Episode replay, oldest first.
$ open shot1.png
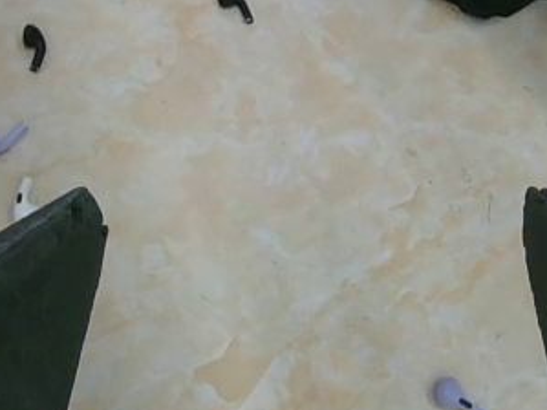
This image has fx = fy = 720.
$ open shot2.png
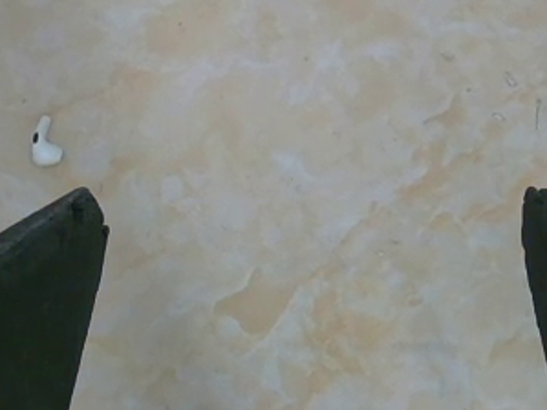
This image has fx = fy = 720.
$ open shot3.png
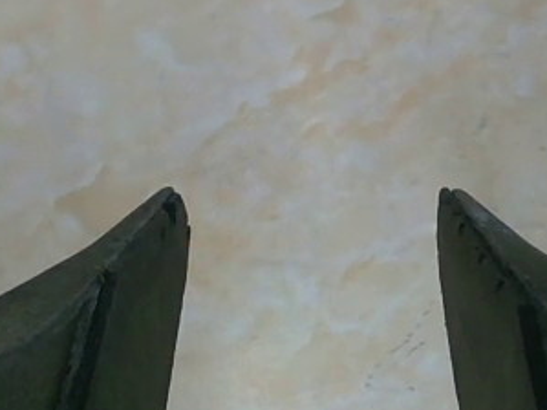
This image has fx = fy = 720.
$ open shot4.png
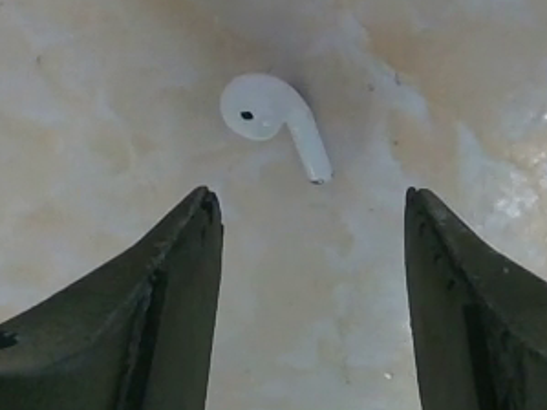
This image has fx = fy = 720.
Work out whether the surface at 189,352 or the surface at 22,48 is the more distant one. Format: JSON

{"result": "surface at 22,48"}

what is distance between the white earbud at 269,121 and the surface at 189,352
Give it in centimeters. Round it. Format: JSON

{"result_cm": 7}

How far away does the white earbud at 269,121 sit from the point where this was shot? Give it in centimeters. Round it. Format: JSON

{"result_cm": 17}

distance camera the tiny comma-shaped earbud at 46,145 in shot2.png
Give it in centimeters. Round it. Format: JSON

{"result_cm": 41}

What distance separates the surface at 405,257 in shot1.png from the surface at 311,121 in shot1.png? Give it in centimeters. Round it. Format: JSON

{"result_cm": 11}

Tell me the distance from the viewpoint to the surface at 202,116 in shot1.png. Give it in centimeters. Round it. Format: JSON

{"result_cm": 46}

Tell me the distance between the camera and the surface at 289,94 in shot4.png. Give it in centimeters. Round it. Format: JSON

{"result_cm": 17}

